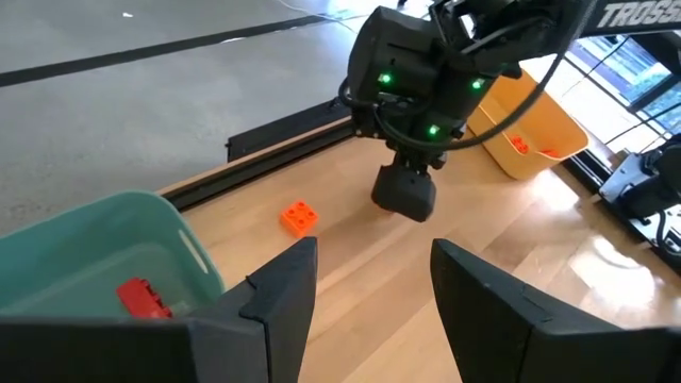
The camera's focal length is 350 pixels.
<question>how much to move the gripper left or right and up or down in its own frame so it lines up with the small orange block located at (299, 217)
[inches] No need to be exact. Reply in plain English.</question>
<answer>The alignment correction needed for the small orange block located at (299, 217) in the tool frame is 2 inches left and 4 inches down.</answer>
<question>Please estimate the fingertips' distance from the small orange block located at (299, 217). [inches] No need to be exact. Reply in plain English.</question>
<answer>Straight-line range from the fingertips to the small orange block located at (299, 217): 12 inches.</answer>
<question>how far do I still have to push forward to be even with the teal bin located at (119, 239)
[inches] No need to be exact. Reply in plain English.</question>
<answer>Looking down the gripper's axis, the fingertips are behind the teal bin located at (119, 239) by 8 inches.</answer>
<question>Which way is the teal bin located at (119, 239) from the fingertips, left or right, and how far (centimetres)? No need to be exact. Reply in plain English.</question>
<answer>The lateral move that lines the hand up with the teal bin located at (119, 239) is 23 centimetres left.</answer>
